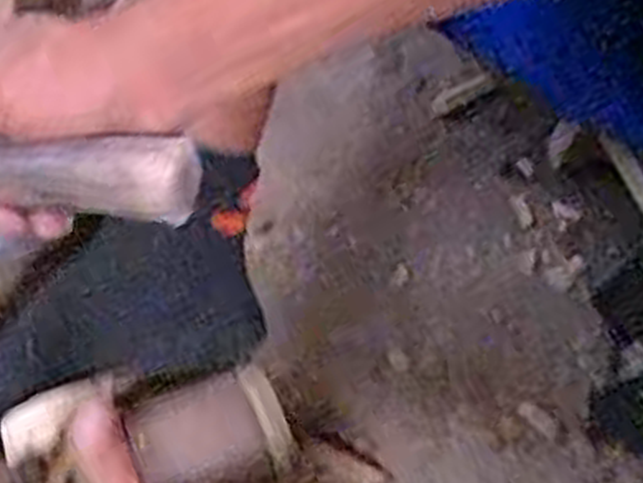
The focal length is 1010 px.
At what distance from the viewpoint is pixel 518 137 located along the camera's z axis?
2.362 feet

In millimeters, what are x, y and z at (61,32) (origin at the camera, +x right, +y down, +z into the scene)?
(-106, -86, 413)

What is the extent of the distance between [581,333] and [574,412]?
2.06 inches

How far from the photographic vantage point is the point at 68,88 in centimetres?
41.0

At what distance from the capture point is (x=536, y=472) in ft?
2.100

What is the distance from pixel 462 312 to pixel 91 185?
34.0 centimetres

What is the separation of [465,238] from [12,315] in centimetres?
30.7

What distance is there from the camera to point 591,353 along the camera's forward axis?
0.665 m

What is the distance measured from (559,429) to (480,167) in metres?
0.184

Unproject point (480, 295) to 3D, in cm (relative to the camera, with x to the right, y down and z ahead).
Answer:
(10.3, 3.7, 68.7)

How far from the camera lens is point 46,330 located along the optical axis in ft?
2.088

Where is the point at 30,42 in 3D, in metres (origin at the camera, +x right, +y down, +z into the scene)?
(-0.119, -0.082, 0.412)

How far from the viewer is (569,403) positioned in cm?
65.3

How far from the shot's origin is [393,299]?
686mm

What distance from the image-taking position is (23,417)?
52.9cm

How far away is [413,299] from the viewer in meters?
0.687
